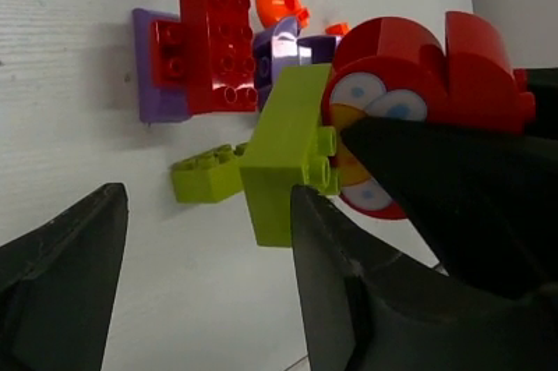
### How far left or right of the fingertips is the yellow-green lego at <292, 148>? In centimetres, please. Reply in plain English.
Around 2.2 centimetres right.

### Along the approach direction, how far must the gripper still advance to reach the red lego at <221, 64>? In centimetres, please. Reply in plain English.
11.0 centimetres more.

